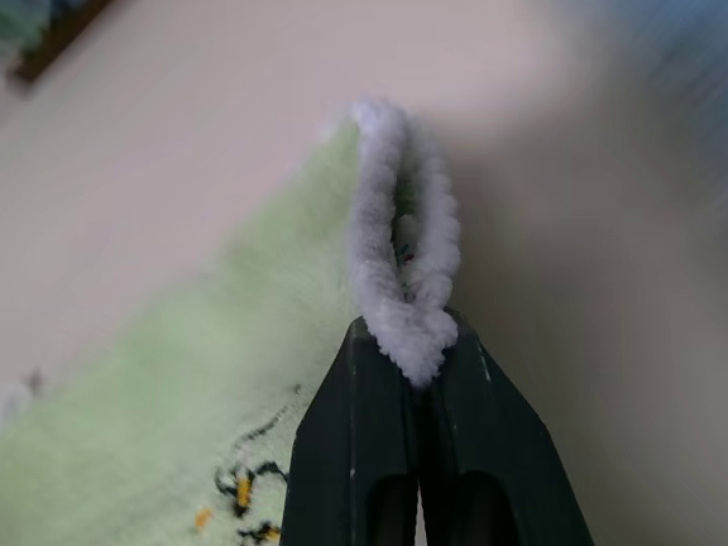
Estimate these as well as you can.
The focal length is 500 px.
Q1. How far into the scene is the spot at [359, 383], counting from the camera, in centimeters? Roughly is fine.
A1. 7 centimeters.

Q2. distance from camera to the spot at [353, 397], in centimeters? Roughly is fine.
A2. 7 centimeters.

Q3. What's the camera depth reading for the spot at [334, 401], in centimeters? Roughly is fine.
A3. 7 centimeters.

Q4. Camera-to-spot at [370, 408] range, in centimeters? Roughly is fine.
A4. 6 centimeters.

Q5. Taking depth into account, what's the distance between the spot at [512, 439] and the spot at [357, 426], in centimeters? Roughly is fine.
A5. 2 centimeters.

